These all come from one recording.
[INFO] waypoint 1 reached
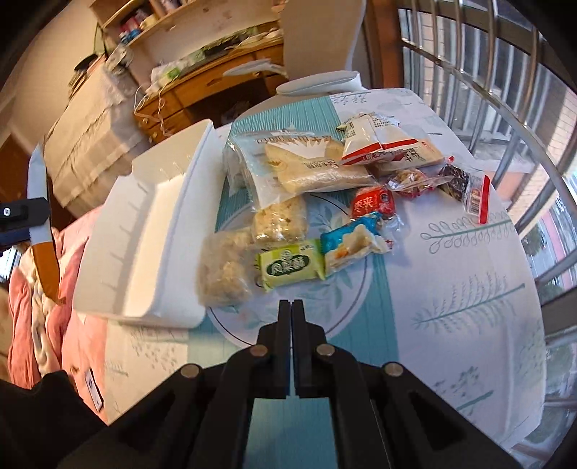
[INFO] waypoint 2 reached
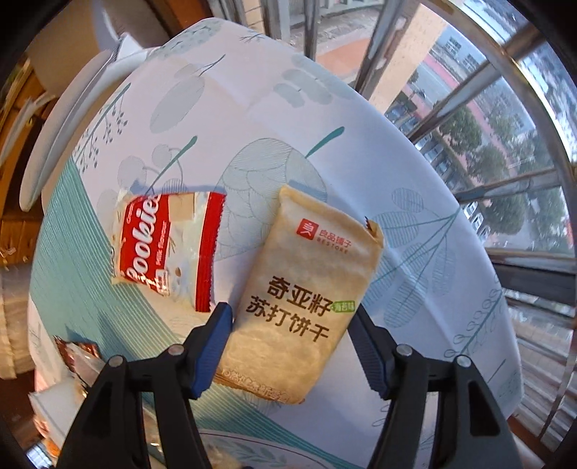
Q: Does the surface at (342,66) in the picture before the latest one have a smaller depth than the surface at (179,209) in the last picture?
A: No
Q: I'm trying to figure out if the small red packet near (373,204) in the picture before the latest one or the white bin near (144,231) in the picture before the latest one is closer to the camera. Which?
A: The small red packet
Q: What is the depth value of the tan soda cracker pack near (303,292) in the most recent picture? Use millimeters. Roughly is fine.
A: 106 millimetres
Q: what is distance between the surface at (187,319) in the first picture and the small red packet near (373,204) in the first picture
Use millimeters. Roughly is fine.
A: 229 millimetres
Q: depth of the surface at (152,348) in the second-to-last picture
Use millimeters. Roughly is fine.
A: 240 millimetres
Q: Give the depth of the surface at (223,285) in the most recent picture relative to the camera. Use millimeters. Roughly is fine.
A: 121 millimetres
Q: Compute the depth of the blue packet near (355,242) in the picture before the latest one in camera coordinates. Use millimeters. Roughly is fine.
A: 193 millimetres
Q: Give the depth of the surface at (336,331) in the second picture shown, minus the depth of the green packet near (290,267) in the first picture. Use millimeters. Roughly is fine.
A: -114 millimetres
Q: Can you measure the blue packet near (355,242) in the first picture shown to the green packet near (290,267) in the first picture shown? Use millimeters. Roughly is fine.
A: 69 millimetres
